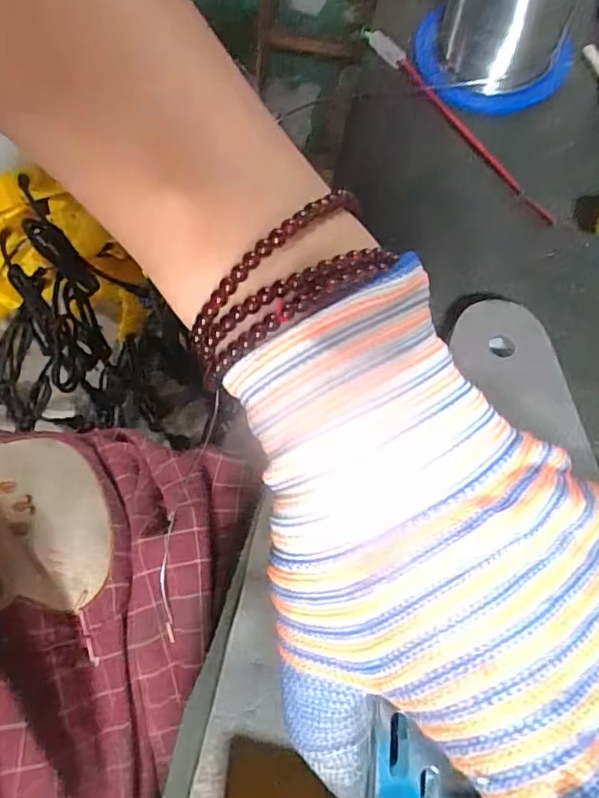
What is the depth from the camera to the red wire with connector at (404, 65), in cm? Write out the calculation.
Edges: (364, 28), (555, 222)
Actual size parallel to the image plane ≈ 11.6 cm
Size in the image = √((555 - 364)² + (222 - 28)²) = 272 px
Focal length ≈ 550 px
Distance = focal length × actual size / size in the image = 550 × 11.6 / 272 = 23.5 cm
